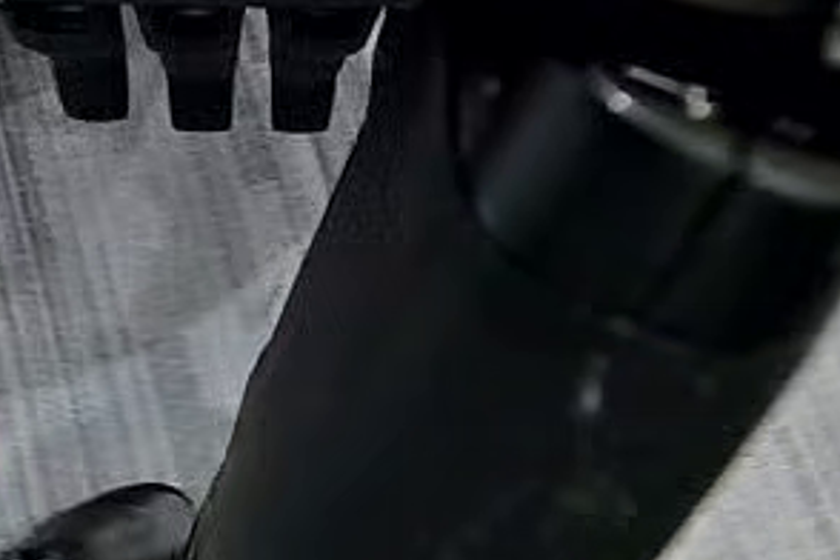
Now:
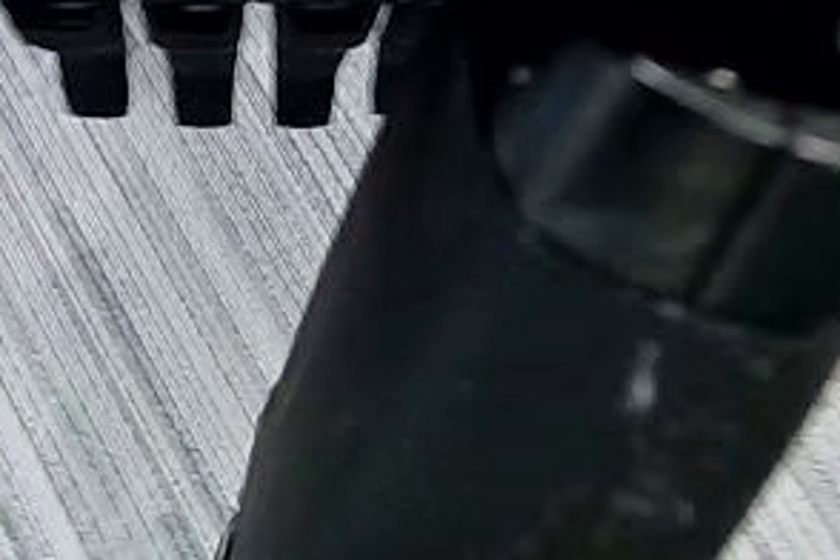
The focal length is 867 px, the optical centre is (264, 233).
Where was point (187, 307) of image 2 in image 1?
hidden
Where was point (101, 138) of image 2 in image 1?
hidden
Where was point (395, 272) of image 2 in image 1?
on the gripper
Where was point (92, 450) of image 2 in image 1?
hidden
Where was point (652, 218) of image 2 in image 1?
on the gripper
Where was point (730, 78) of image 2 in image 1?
on the gripper
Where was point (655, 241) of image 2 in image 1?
on the gripper
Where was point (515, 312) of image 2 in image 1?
on the gripper
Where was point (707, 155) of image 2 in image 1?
on the gripper
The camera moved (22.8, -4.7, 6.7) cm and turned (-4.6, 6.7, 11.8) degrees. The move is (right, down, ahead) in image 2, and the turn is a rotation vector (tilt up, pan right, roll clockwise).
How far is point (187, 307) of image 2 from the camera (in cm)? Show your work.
Same point in image 1: hidden, so can't triangulate
Estimated depth: about 63.1 cm
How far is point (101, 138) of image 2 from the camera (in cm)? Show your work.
Same point in image 1: hidden, so can't triangulate
Estimated depth: about 65.7 cm
